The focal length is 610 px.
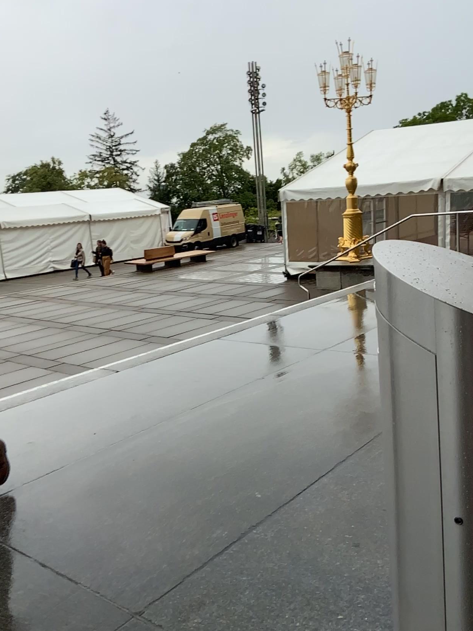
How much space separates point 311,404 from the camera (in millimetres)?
4153

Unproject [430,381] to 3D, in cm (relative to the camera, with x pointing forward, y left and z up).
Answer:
(149, -48, -16)

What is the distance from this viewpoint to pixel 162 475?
10.8 feet

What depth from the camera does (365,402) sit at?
4.11 meters

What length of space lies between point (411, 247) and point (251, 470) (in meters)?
1.87

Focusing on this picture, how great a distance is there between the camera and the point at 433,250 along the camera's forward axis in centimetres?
179

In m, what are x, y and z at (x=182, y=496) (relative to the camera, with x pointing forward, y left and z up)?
(3.06, 0.27, -0.90)

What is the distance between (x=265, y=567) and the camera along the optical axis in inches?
94.8

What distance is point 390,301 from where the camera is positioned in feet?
5.06

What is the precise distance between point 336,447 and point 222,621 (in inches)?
59.1

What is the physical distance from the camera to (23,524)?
9.57 feet

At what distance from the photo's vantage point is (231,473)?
3.26 meters

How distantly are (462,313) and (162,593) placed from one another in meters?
1.60

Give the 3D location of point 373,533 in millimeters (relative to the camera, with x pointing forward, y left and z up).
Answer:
(2566, -580, -919)

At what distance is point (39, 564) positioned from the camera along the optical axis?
2579mm

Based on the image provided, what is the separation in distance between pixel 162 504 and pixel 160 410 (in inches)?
48.8

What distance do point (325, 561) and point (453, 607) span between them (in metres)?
0.88

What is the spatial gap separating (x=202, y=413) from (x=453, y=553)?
271 cm
